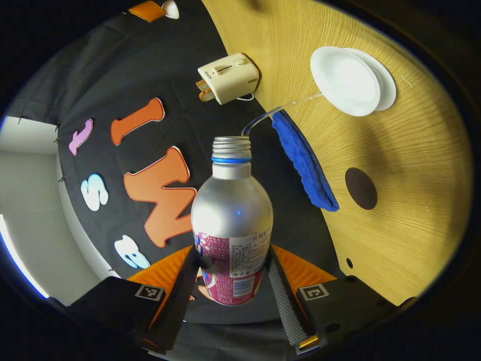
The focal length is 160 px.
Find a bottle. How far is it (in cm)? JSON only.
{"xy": [232, 214], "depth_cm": 9.5}
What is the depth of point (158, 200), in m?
0.602
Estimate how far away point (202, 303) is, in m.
0.619
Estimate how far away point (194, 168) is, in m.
0.595
